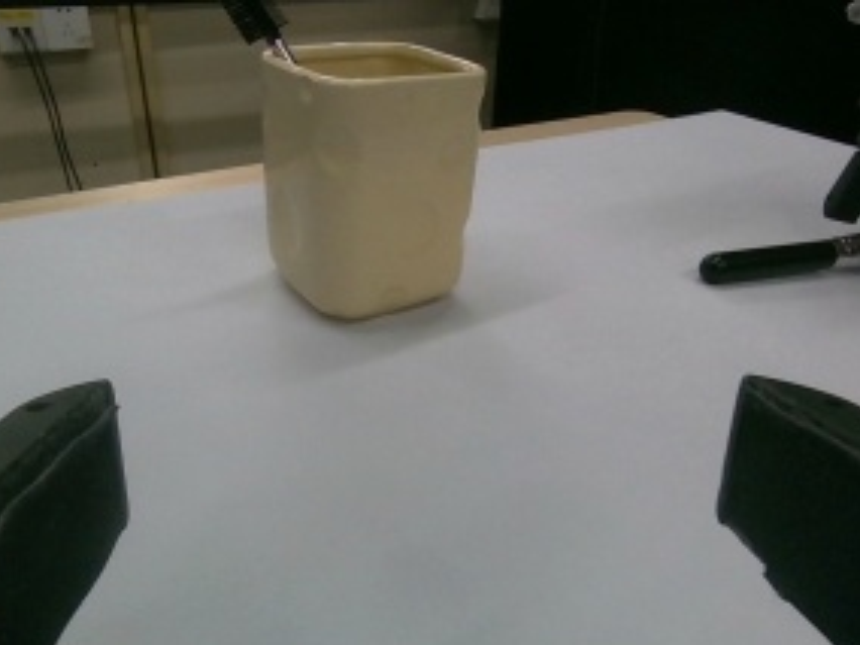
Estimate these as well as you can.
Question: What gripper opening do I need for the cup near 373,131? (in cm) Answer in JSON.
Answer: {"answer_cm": 9.2}

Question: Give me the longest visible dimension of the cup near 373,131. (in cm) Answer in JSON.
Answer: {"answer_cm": 13.5}

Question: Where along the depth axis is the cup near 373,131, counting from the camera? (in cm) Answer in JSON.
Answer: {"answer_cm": 25.7}

